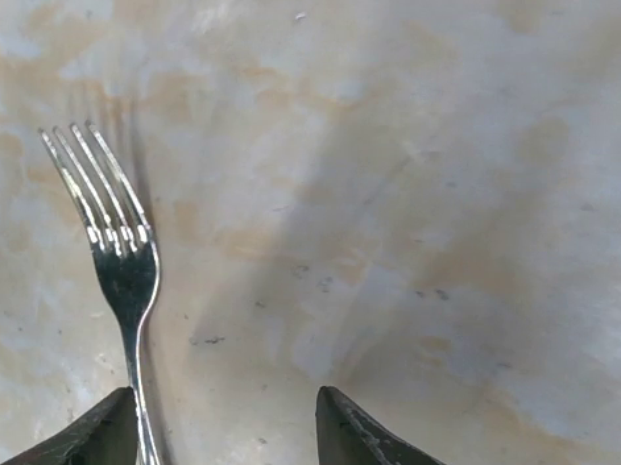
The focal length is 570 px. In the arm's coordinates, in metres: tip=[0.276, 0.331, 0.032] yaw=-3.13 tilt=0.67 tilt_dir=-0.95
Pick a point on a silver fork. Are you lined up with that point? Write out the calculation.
Silver fork: pixel (123, 239)
Where the gripper would land, going straight down: (251, 372)
Error right in the image ≈ -0.041 m
Error up in the image ≈ 0.034 m
Image right, in the arm's axes = (cos(yaw), sin(yaw)) = (cos(-3.13), sin(-3.13)) = (-1.000, -0.012)
Image up, in the arm's axes = (-sin(yaw), cos(yaw)) = (0.012, -1.000)
Move = error right × image right + error up × image up = -0.041 × (-1.000, -0.012) + 0.034 × (0.012, -1.000) = (0.041, -0.034) m
Goal = tip + move = (0.276, 0.331) + (0.041, -0.034) = (0.317, 0.297) m
Distance to move = √(0.041² + (-0.034)²) = 0.053 m
Lined up (within 0.02 m)? 0.053 ≥ 0.02, so no
